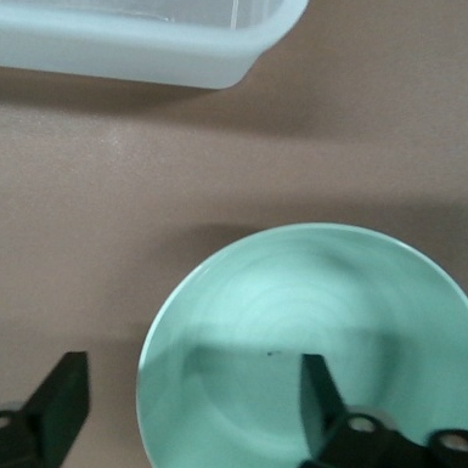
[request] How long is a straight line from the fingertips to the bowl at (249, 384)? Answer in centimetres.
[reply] Approx. 4.5 centimetres.
